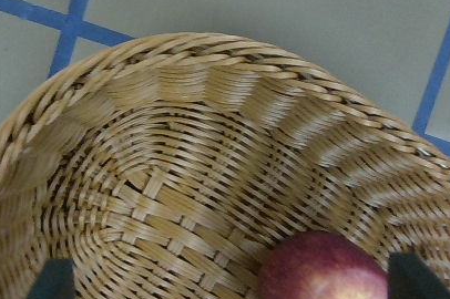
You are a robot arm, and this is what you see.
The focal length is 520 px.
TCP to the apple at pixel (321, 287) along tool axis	10.9 cm
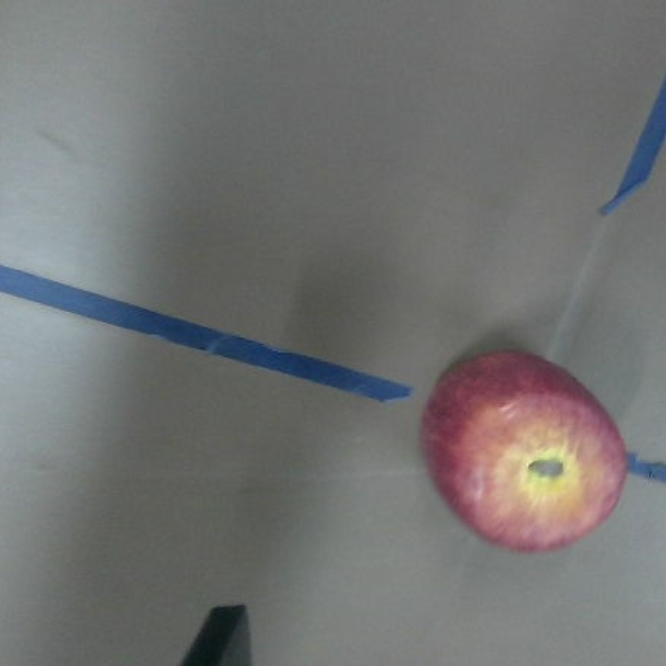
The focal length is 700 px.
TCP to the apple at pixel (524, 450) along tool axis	8.2 cm
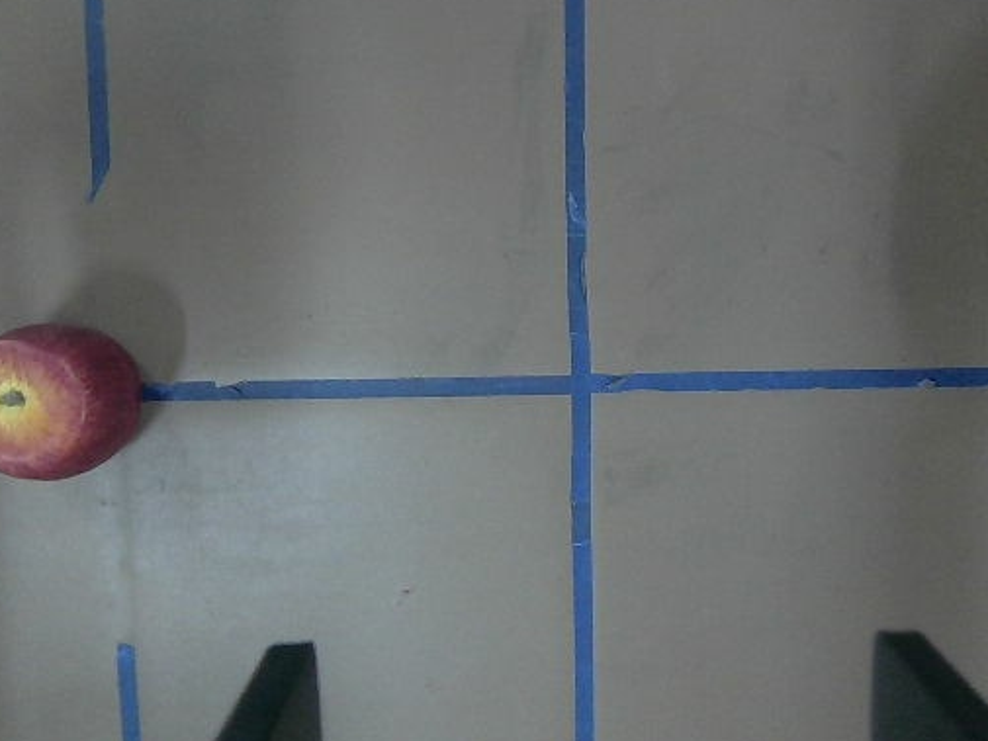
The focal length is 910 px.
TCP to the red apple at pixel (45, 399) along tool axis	25.8 cm
